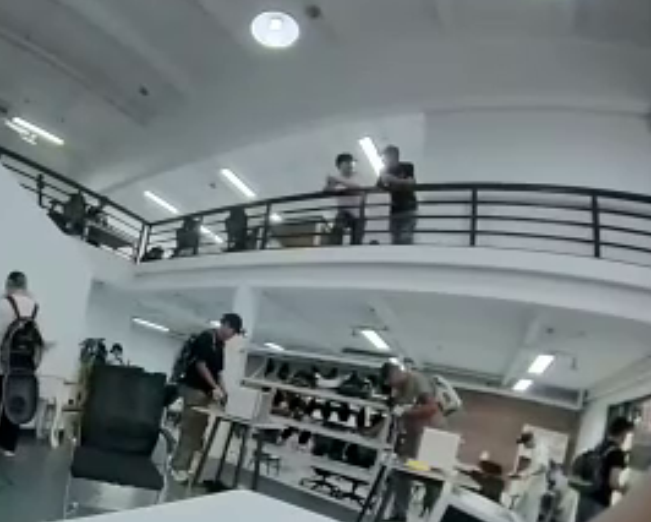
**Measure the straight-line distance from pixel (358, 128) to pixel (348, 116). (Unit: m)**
About 0.788 m, straight-line.

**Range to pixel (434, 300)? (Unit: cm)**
438.7 cm or so.

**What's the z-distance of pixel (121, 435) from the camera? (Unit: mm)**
Somewhere near 1705 mm.

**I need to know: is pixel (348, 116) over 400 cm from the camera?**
yes

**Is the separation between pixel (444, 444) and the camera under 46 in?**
no

